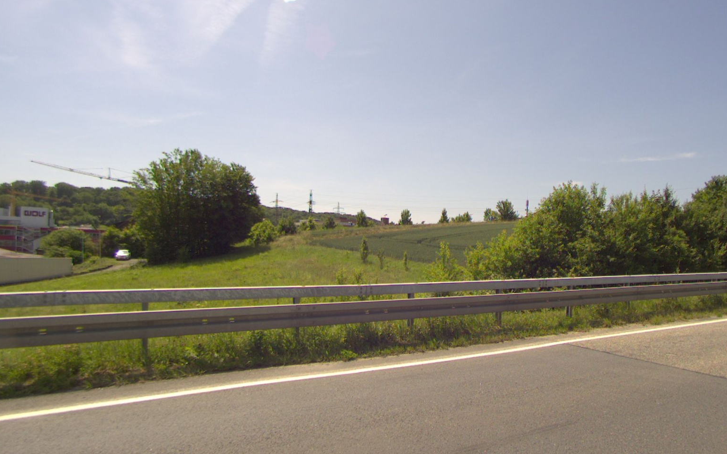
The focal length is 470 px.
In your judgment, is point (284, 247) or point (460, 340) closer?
point (460, 340)

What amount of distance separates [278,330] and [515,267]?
23.6m

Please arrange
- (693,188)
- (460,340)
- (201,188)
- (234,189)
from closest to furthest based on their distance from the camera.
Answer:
(460,340)
(693,188)
(201,188)
(234,189)

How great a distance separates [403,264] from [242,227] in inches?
1411

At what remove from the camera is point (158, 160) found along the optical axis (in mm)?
71640

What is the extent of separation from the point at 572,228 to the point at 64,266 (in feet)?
220

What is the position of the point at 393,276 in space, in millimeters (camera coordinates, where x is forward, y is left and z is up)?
(43361, -2868, -4417)

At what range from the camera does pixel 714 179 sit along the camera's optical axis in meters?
34.2

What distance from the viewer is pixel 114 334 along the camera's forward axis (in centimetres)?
546

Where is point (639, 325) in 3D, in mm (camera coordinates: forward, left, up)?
(9151, -5590, -1924)

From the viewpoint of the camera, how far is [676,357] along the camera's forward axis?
20.7 ft

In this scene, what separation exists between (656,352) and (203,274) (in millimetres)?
52545

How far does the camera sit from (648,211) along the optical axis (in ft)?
94.9

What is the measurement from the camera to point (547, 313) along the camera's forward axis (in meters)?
9.65

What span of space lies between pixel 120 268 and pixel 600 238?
191 ft

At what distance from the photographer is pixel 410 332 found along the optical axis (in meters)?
7.66

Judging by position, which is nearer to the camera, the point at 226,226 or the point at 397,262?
the point at 397,262

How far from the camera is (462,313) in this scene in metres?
7.88

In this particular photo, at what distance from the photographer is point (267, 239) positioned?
7870cm

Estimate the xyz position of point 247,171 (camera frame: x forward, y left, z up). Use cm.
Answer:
(7855, 1900, 869)

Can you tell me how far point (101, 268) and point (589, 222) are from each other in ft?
200

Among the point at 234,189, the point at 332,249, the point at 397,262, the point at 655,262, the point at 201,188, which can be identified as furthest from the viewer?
the point at 234,189

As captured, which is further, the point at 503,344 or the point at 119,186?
the point at 119,186
